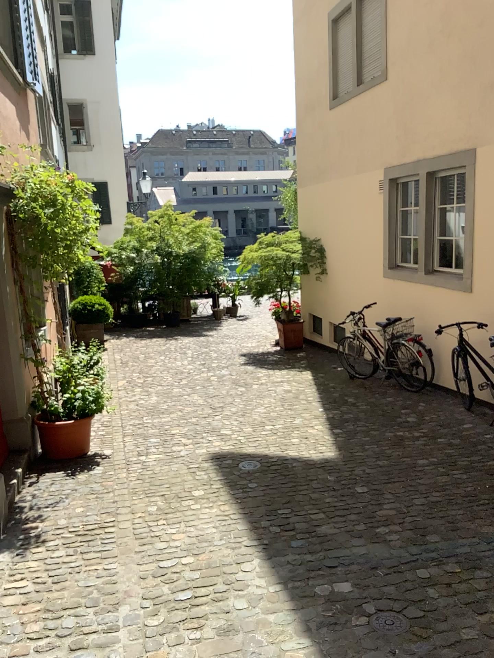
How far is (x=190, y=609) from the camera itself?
9.12 ft

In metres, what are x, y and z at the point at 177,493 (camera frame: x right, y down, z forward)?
(-0.52, 1.23, 4.07)

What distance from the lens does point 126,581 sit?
3049mm

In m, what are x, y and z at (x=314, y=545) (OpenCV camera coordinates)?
(0.40, 1.32, 3.34)

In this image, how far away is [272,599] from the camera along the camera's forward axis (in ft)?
9.30

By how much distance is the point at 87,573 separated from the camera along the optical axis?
10.3 ft

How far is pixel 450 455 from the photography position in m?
4.64

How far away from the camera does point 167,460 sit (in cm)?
468

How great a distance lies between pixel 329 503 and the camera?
3869 mm

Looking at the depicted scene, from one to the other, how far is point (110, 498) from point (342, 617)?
2006mm

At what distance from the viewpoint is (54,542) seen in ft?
11.4

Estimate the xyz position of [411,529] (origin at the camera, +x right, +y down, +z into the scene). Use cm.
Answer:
(103, 128, 348)

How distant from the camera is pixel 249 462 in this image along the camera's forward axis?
4621 mm

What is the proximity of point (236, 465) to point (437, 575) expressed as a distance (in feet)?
6.44
